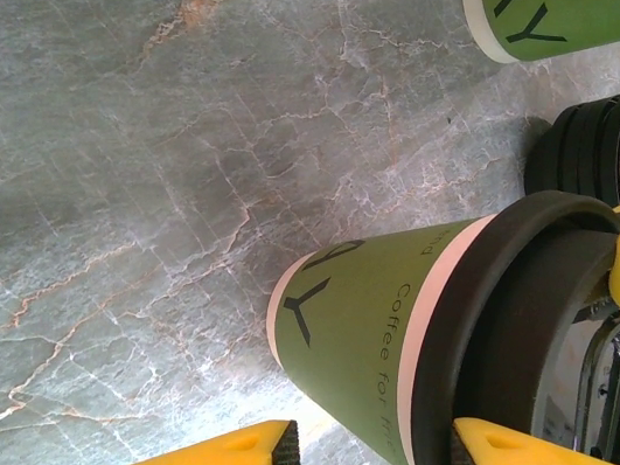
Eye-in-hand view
side shift to align with the dark green takeout coffee cup at (346,340): 0.006 meters to the left
the dark green takeout coffee cup at (346,340) approach depth from the gripper tips: 0.031 meters
gripper-frame offset to the black lid at (497,328): 0.026 meters to the right; 0.022 meters up; 0.009 meters forward
